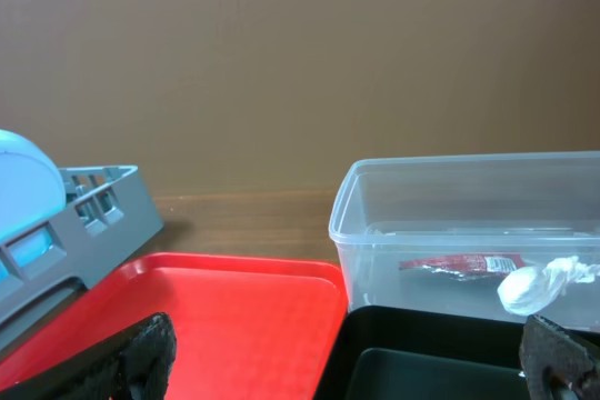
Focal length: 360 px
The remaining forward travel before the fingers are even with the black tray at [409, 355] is 0.15 meters.
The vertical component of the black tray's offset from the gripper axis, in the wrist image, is 0.18 meters down.
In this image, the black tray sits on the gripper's right.
